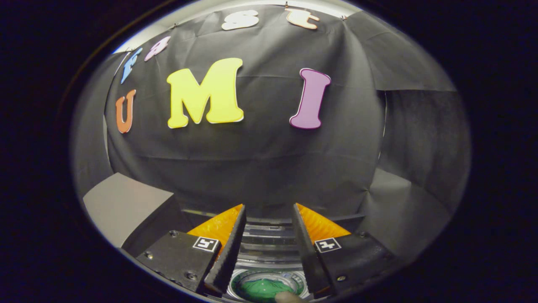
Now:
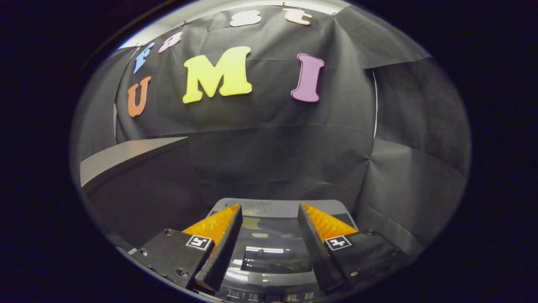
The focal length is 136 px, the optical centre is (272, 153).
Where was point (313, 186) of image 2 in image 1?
hidden
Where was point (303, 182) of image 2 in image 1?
hidden
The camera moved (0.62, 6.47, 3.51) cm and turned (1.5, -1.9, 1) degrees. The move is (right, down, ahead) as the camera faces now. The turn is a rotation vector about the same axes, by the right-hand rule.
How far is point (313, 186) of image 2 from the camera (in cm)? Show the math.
Match in image 1: hidden, so can't triangulate
Depth ≈ 59.3 cm
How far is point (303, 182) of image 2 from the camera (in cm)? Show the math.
Match in image 1: hidden, so can't triangulate
Depth ≈ 59.0 cm
